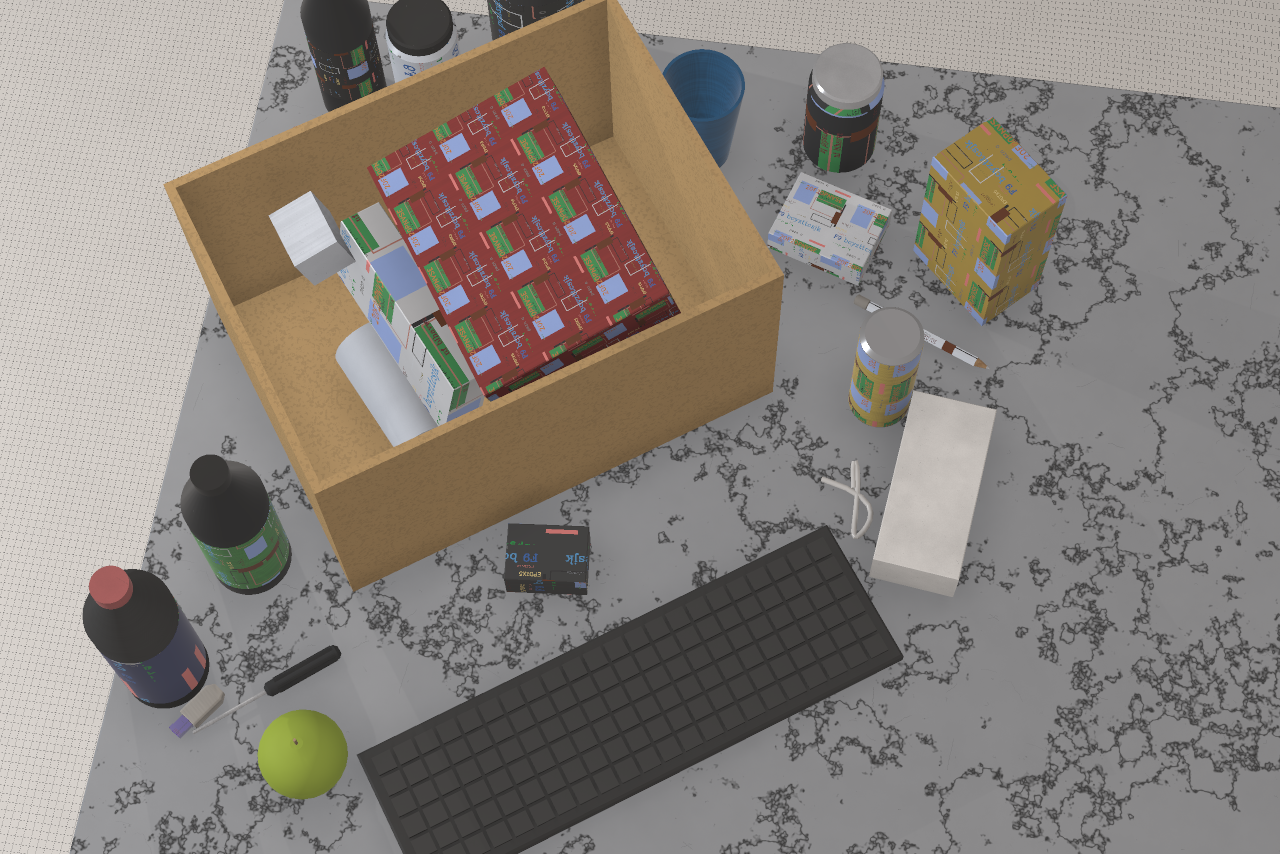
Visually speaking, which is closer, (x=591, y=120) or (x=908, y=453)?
(x=908, y=453)

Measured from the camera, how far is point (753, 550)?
187.0cm

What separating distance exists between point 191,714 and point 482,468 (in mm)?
316

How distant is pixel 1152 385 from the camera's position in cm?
192.6

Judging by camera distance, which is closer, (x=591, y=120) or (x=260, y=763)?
(x=260, y=763)

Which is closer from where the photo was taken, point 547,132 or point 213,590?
point 547,132

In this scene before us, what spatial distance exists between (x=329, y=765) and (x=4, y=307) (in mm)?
1122

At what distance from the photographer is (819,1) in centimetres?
281.1

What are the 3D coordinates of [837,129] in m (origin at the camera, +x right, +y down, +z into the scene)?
(0.173, -0.261, 1.941)

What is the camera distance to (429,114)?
185.2cm

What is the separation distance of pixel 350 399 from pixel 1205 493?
2.423 feet

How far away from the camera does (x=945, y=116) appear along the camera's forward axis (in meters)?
2.037

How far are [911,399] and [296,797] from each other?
1.987 feet

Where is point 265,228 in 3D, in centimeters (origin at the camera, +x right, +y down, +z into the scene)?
(-31.8, -16.9, 188.1)

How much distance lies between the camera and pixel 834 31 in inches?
109.96

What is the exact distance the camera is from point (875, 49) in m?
2.781

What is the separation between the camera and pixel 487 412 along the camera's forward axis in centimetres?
168.4
